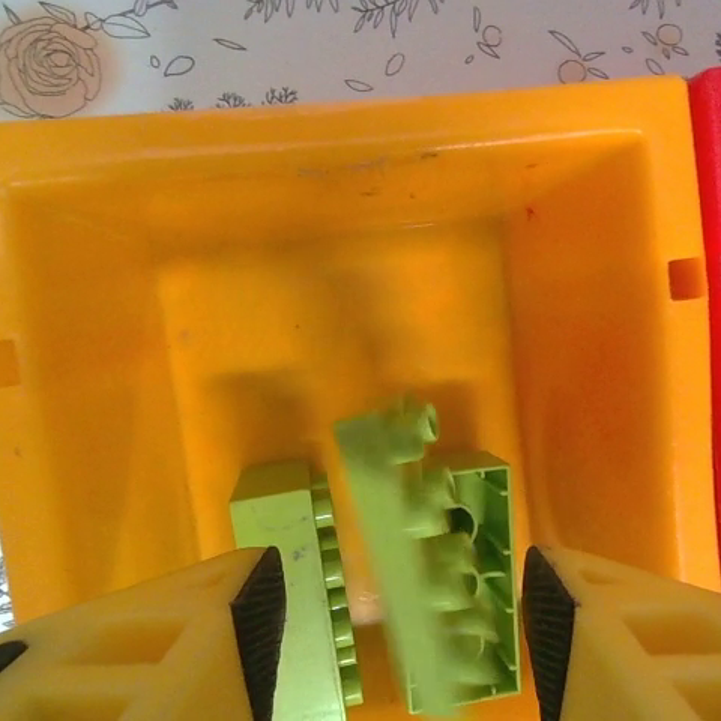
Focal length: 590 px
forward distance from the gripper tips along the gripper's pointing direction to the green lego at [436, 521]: 38 millimetres
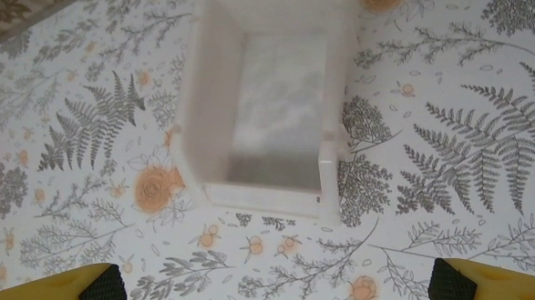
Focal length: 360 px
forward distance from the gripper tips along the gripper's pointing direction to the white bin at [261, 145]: 221 millimetres
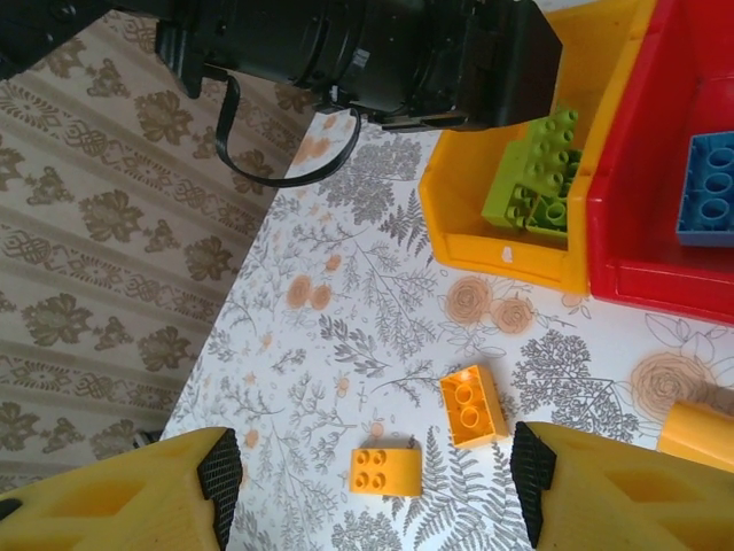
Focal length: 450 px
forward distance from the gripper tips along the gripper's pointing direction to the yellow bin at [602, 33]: 259 millimetres
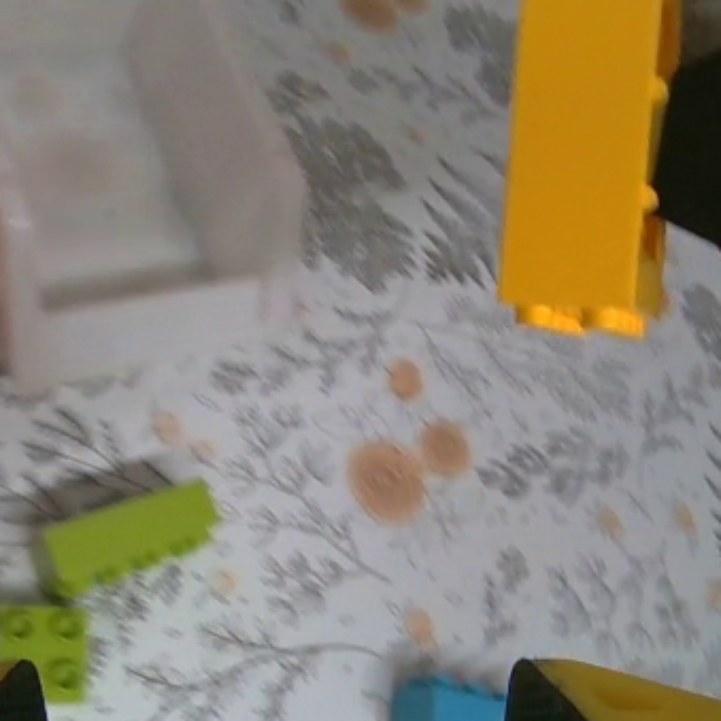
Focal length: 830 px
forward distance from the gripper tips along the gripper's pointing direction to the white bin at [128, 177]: 319 millimetres
